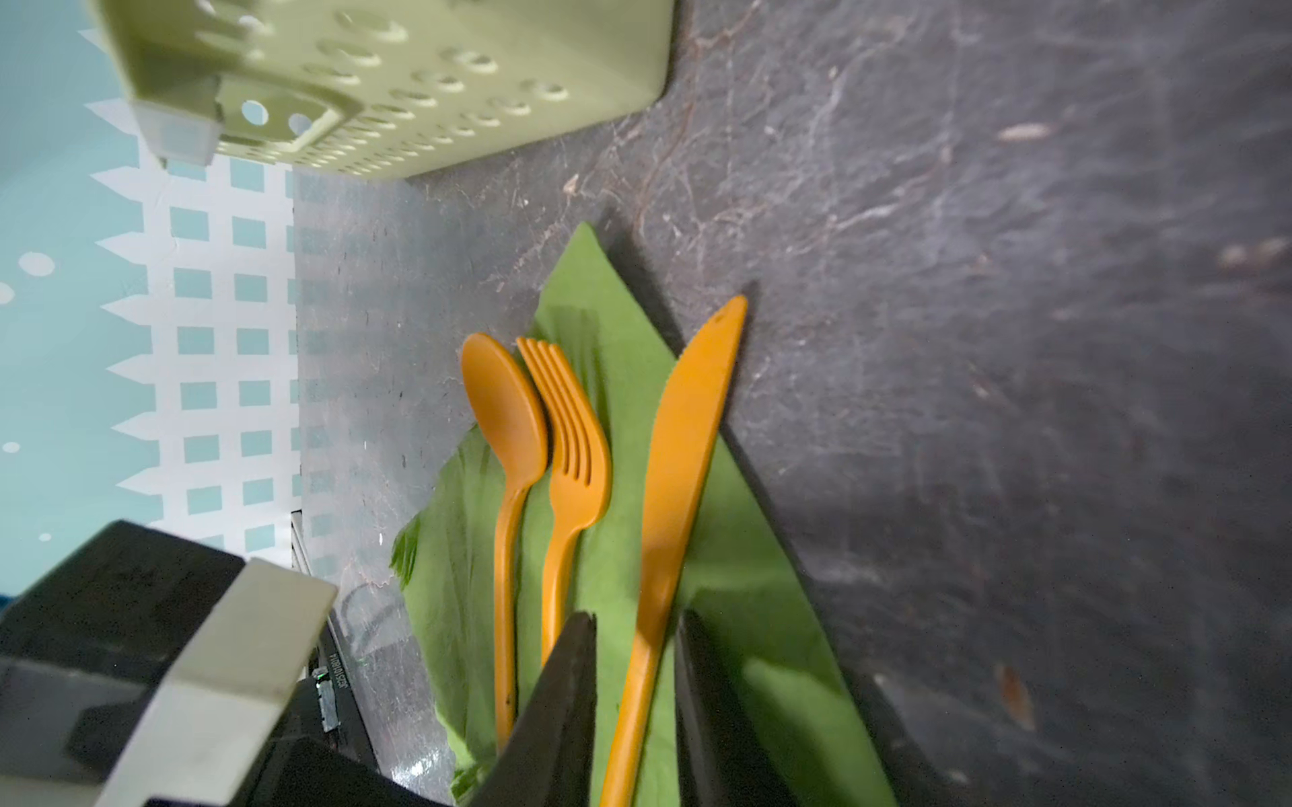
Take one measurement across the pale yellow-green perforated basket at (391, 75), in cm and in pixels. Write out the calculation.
Real size ~ 9.8 cm
Edges: (124, 89), (664, 89)
Size in pixels = 664 - 124 = 540 px
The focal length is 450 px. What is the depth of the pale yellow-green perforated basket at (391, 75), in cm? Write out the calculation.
Depth = focal length * real size / size in pixels = 450 * 9.8 / 540 = 8.2 cm
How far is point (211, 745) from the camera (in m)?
0.084
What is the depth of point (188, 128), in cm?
9.7
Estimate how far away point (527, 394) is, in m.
0.125
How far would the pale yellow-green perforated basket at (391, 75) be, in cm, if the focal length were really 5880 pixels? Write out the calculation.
Depth = focal length * real size / size in pixels = 5880 * 9.8 / 540 = 106.7 cm
